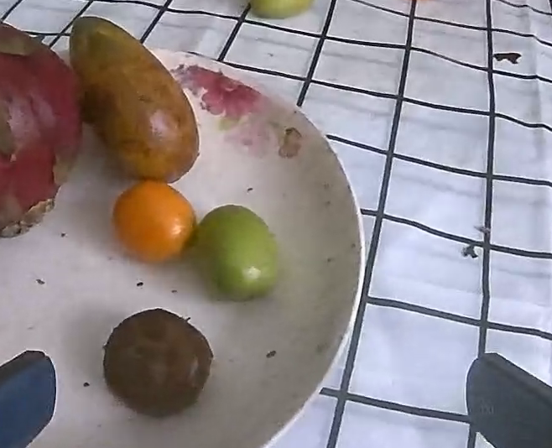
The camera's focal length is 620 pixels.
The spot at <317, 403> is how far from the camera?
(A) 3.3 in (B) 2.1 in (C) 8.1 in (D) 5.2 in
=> C
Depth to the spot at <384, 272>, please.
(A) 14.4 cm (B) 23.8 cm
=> B
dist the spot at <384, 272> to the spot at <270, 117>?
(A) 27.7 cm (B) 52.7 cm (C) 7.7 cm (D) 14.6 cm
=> C
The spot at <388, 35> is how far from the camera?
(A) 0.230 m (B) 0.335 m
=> B
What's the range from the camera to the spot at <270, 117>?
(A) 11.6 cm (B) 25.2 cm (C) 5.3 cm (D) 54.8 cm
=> B
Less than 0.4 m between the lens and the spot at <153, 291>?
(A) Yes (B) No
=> A
